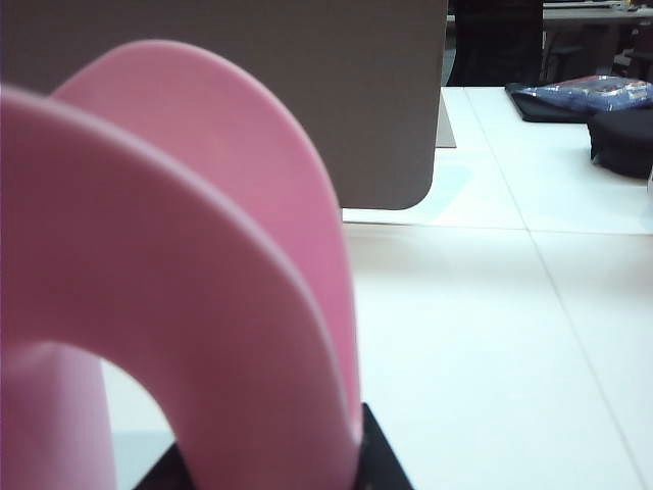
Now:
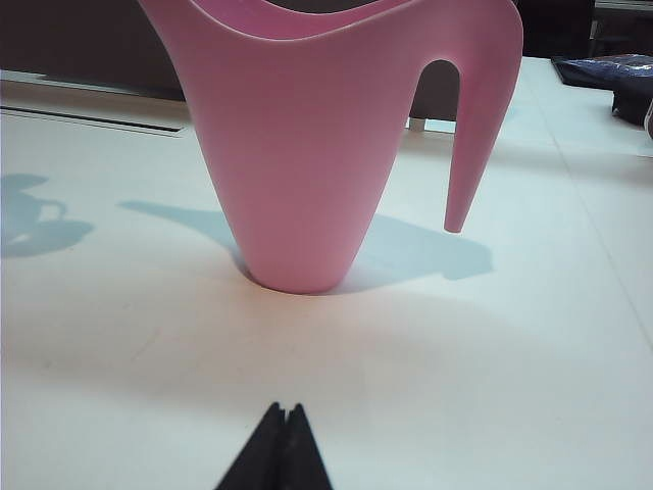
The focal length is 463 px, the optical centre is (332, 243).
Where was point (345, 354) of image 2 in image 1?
out of view
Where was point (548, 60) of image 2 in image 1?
[502, 89]
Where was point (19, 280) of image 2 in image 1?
out of view
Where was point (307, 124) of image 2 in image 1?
out of view
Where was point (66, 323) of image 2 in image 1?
out of view
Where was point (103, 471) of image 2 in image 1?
out of view
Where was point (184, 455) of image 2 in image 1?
out of view
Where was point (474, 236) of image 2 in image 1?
out of view
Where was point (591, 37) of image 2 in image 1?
[542, 47]
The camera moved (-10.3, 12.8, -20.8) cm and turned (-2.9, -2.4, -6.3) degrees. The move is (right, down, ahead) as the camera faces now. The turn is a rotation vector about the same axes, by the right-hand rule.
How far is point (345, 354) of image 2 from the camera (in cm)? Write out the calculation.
Match in image 1: out of view, so can't triangulate
Depth ≈ 30.7 cm
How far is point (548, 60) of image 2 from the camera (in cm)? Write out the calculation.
Match in image 1: (502, 89)
Lens distortion: small
With the camera's turn undone = (502, 89) rotated by (2.9, 2.4, 6.3) degrees = (545, 81)
Shift in y = 81 − 60 = 21 px
Pixels from centre = 81 − 243 = -162 px
Depth = (focal length × move down − pixels from centre × move ahead) ÷ shift = (463 × 12.8 − (-162) × (-20.8)) ÷ 21 = (5926.4 − 3369.6) ÷ 21 = 2556.8 ÷ 21 = 121.8 cm
